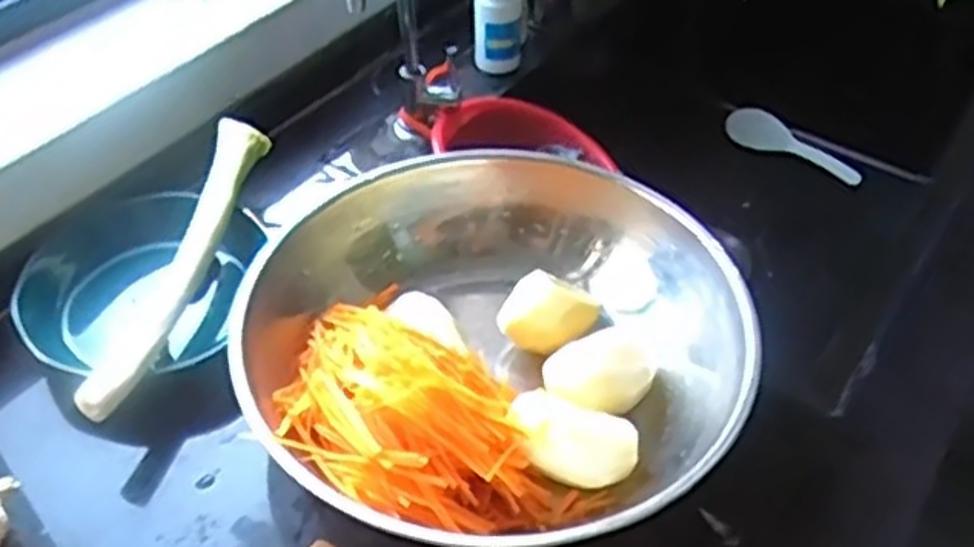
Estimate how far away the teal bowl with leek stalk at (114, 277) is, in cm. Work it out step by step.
Endpoints: (15, 284), (239, 284)
Physical size ≈ 15.4 cm
Size in pixels = 239 - 15 = 224 px
Focal length ≈ 950 px
Depth = focal length * physical size / size in pixels = 950 * 15.4 / 224 = 65.3 cm
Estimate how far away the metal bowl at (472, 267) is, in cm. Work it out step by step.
Endpoints: (228, 348), (763, 348)
Physical size ≈ 33.5 cm
Size in pixels = 763 - 228 = 535 px
Depth = focal length * physical size / size in pixels = 950 * 33.5 / 535 = 59.5 cm
